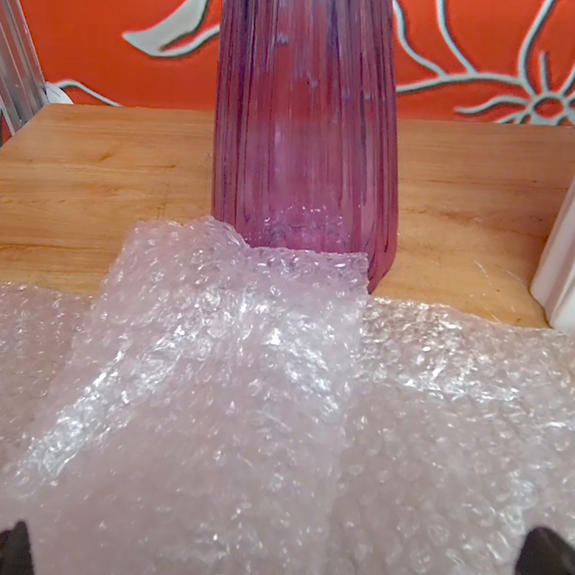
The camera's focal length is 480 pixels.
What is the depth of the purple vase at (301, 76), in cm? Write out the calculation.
True size ≈ 7.4 cm
Edge pixels: (219, 76), (394, 76)
Size in pixels = 394 − 219 = 175 px
Distance = focal length × true size / size in pixels = 480 × 7.4 / 175 = 20.3 cm
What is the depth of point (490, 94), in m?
0.437
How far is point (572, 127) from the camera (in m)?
0.411
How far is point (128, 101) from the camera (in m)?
0.490
